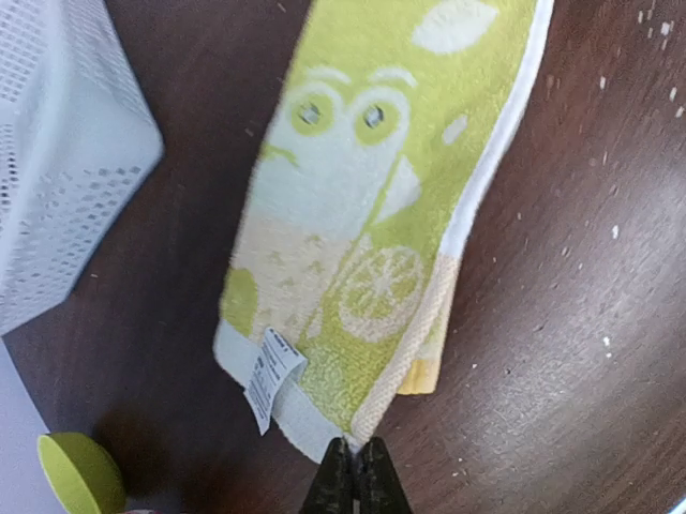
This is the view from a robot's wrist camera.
1. depth from camera for the spot at x=437, y=467
Tell me briefly.
That's 6.6 in.
2. distance from camera to the spot at x=269, y=213? Tell me briefly.
Depth: 7.0 in.
3. Between the spot at x=314, y=301 and the spot at x=437, y=467, how far is it? Tell me briefly.
4.3 in or so.
